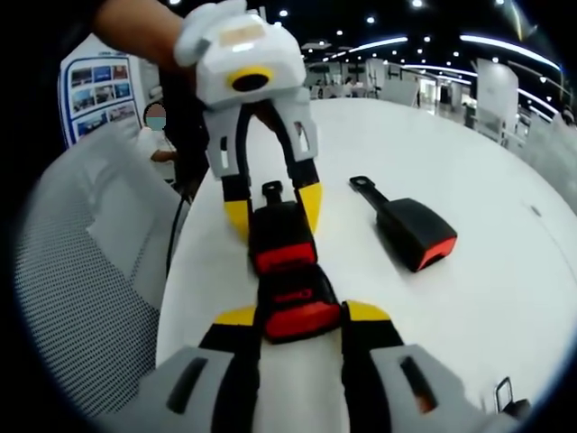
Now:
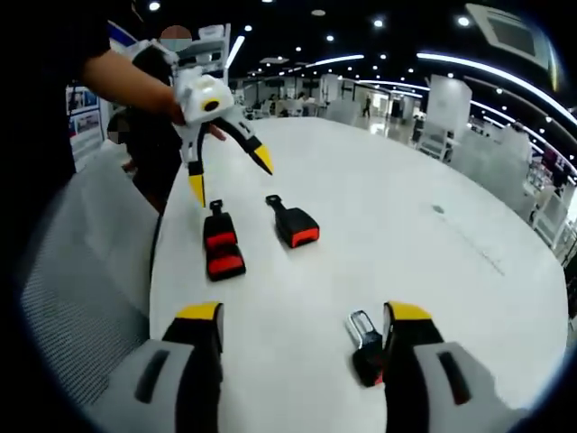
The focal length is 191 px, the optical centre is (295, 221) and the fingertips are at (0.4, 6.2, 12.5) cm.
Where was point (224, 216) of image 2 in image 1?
[288, 208]
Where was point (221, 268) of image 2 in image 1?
[292, 329]
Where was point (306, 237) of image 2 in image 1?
[439, 252]
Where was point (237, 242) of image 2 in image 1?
[317, 260]
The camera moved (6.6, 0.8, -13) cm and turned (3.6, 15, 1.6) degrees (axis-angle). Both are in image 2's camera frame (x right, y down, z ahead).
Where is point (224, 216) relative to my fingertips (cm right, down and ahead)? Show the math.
In image 1: (288, 208)
Lens distortion: too large to triangulate
Depth by eye ≈ 29.7 cm
Right of the camera ≈ -11.6 cm
Down from the camera ≈ -0.8 cm
Offset = (right, down, depth) − fingertips = (-11.6, -0.8, 29.7) − (0.4, 6.2, 12.5) = (-12.0, -7.0, 17.2) cm
Between the fingers? no
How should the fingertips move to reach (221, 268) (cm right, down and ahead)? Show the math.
In image 1: (292, 329)
Lens distortion: large, but it mostly cancels out here
With the camera's turn undone = (292, 329) rotated by (-3.6, -15, -1.6) degrees = (243, 351)
Shift in y = 351 − 268 = 83 px
Pixels from centre = 351 − 221 = 130 px
Depth = (focal length × move down − pixels from centre × move ahead) ÷ shift = (191 × 0.8 − 130 × (-13)) ÷ 83 = (152.8 − (-1690)) ÷ 83 = 1842.8 ÷ 83 = 22.2 cm
Right of the camera ≈ -9.3 cm
Down from the camera ≈ 5.9 cm
Offset = (right, down, depth) − fingertips = (-9.3, 5.9, 22.2) − (0.4, 6.2, 12.5) = (-9.7, -0.3, 9.7) cm
Between the fingers? no
